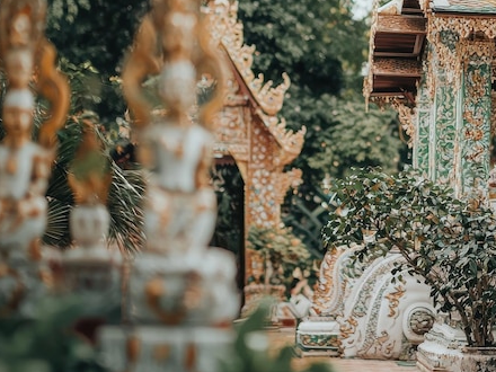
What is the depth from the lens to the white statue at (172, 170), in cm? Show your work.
Opposite edges: (172, 61), (179, 254)
True size across the view ~ 38.1 cm
Size in pixels = sqrt((179 - 172)**2 + (254 - 61)**2) = 193 px
Focal length ~ 1350 px
Distance = focal length * true size / size in pixels = 1350 * 38.1 / 193 = 266.5 cm
